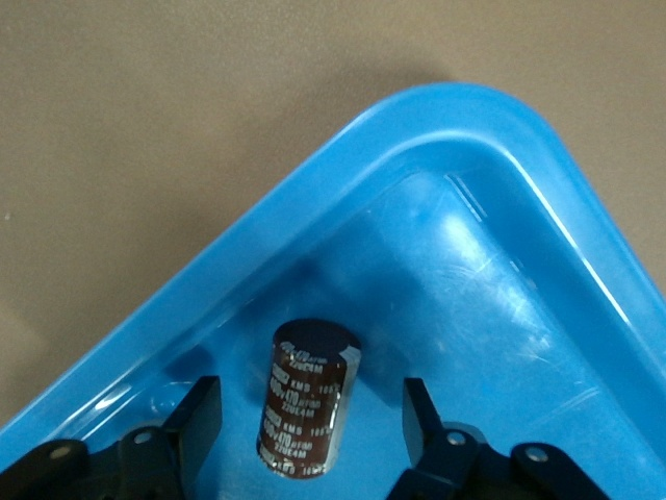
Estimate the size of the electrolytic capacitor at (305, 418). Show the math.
Actual size ≈ 5.2 cm
Edge pixels: (296, 477), (321, 319)
Apparent size = √((321 − 296)² + (477 − 319)²) = 160 px
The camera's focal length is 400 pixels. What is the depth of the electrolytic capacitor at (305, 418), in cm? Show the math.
Depth = focal length × actual size ÷ apparent size = 400 × 5.2 ÷ 160 = 13.0 cm
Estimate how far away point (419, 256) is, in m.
0.14
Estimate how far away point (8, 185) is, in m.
0.14
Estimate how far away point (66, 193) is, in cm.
13.8
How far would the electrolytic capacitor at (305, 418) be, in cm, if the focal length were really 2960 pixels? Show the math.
Depth = focal length × actual size ÷ apparent size = 2960 × 5.2 ÷ 160 = 96.2 cm
